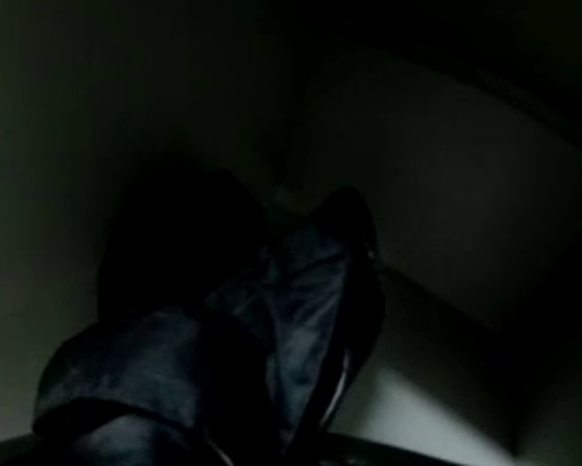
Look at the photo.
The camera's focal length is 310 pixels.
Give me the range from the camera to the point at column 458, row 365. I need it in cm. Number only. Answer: 24.5
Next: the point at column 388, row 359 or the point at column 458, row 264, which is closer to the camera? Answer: point at column 388, row 359
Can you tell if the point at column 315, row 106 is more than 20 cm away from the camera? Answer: yes
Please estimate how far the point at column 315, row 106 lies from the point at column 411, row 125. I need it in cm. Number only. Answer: 9.1
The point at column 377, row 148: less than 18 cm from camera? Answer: no
